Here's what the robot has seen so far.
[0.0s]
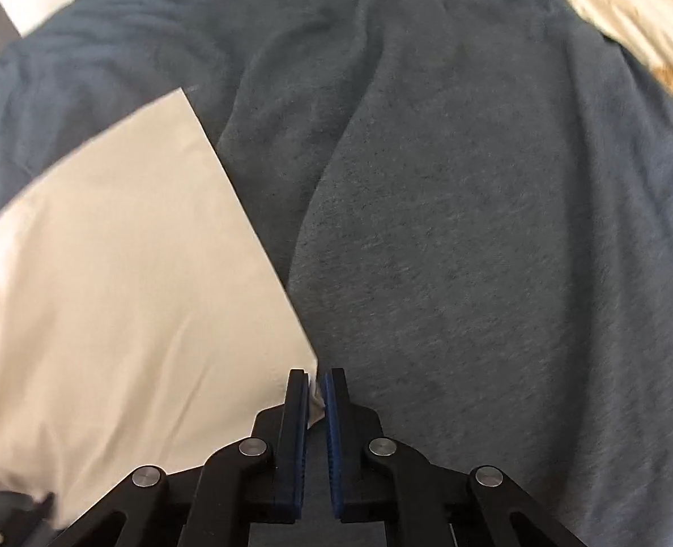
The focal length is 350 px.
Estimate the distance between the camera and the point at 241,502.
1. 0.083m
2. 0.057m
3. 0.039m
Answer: 2
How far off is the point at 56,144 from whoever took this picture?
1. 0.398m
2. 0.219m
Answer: 2
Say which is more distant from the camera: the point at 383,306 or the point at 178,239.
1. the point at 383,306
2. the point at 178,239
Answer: 2
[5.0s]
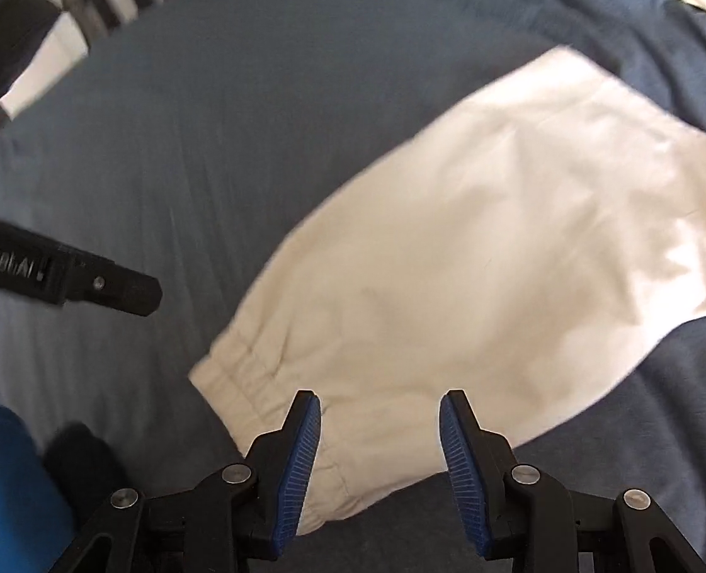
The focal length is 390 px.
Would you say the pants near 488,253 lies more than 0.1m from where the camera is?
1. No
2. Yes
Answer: 2
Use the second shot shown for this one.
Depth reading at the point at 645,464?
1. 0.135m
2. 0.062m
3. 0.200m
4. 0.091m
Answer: 1
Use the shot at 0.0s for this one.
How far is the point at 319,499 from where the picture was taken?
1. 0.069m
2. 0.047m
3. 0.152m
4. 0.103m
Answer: 4
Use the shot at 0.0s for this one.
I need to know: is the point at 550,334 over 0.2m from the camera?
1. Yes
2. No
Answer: 2
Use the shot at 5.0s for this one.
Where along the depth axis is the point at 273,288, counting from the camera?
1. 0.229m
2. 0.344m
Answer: 1
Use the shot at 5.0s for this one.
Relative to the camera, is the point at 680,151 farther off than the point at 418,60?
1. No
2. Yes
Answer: 1
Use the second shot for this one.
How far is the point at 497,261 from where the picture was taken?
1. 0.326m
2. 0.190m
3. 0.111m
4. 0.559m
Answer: 2
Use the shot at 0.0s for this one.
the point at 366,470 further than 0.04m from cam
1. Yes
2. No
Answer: 1
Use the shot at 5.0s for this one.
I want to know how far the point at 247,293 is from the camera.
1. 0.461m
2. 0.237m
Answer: 2
